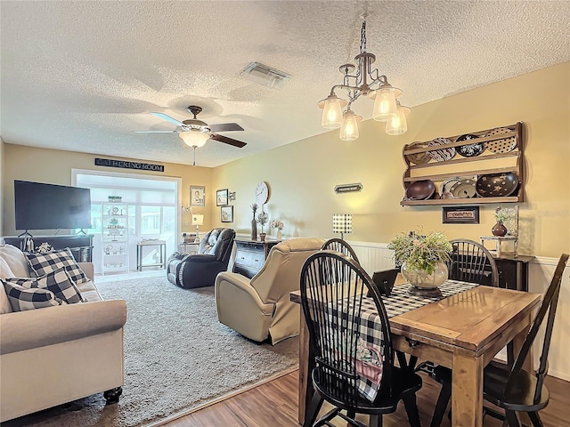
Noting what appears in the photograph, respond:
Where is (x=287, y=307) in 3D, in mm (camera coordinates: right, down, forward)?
(22, 916, 3072)

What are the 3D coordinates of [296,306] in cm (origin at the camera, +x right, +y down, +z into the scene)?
(11, 94, 317)

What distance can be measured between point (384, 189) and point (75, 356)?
11.2 ft

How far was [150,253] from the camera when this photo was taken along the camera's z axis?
312 inches

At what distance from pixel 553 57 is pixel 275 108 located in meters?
2.53

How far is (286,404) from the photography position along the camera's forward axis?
2137 millimetres

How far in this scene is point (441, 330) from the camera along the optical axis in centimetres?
131

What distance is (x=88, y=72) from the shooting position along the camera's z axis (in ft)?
9.01

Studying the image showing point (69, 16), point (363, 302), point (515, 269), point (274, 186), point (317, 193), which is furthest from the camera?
point (274, 186)

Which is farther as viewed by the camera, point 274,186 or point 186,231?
point 186,231

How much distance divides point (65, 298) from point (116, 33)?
1.91 meters

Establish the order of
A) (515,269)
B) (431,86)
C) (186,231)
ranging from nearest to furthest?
(515,269), (431,86), (186,231)

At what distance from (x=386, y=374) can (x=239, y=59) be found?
2.39 m

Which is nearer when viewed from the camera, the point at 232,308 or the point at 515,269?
the point at 515,269

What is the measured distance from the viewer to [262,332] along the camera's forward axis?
2961mm

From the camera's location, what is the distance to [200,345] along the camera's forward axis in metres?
3.01

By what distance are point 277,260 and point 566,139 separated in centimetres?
257

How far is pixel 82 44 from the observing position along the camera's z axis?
2297 millimetres

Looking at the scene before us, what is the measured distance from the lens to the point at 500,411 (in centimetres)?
205

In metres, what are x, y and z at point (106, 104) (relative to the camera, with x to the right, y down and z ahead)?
(-2.00, -1.22, 3.54)

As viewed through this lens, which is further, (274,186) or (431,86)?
(274,186)

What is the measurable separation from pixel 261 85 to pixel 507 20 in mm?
1947

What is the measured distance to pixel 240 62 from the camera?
257 centimetres
